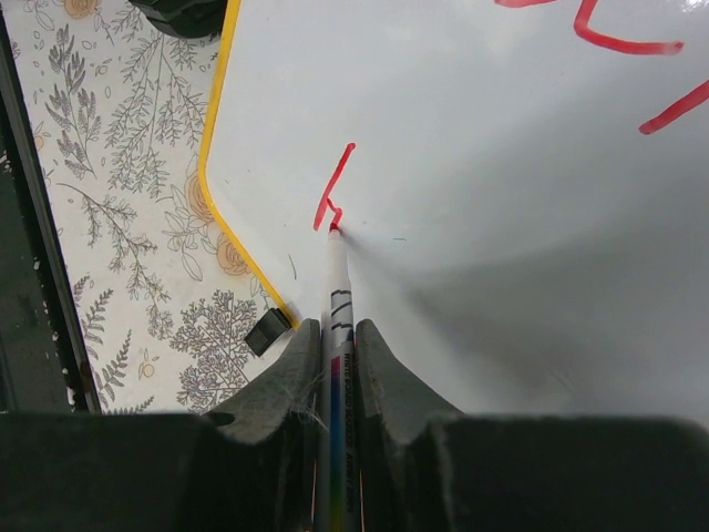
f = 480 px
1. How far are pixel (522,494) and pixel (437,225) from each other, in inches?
Estimated: 5.0 inches.
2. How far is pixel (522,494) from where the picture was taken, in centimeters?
About 3.0 centimeters from the camera.
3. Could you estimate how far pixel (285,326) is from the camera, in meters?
I'd say 0.237 meters.
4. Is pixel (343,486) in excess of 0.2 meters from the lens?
no
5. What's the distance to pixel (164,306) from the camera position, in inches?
11.3 inches.
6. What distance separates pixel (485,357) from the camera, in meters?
The camera is 0.163 meters from pixel (485,357).
